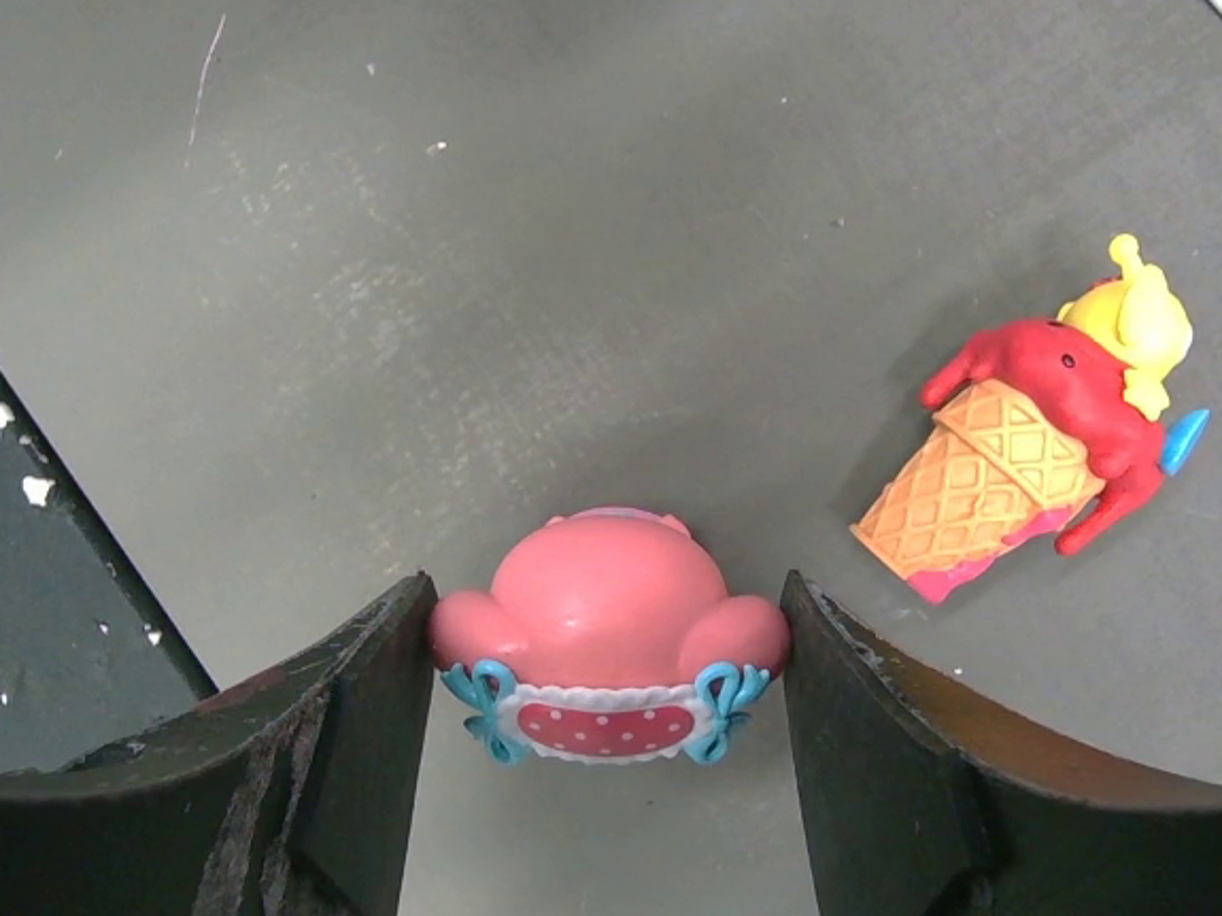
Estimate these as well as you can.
For my lab report, what is the width of the small figurine located at (604, 649)?
[a] 522 millimetres
[b] 247 millimetres
[c] 117 millimetres
[d] 55 millimetres
Answer:
d
